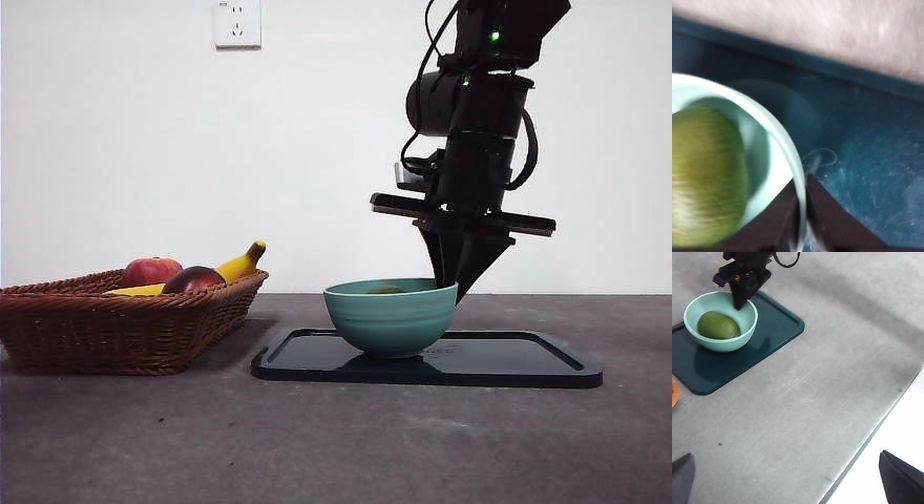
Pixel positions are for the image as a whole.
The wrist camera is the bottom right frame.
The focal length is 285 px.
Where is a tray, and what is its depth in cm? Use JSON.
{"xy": [765, 334], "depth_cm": 55.1}
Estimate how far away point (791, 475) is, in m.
0.393
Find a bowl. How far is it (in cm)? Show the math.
Location: (721, 322)
Endpoints: (686, 307), (752, 334)
Apparent span = √((752 − 686)² + (334 − 307)²) = 71 px
Actual span ≈ 12.2 cm
Depth = focal length × actual span ÷ apparent span = 285 × 12.2 ÷ 71 = 49.0 cm
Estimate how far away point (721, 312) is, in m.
0.524
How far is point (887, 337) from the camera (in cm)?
59.2
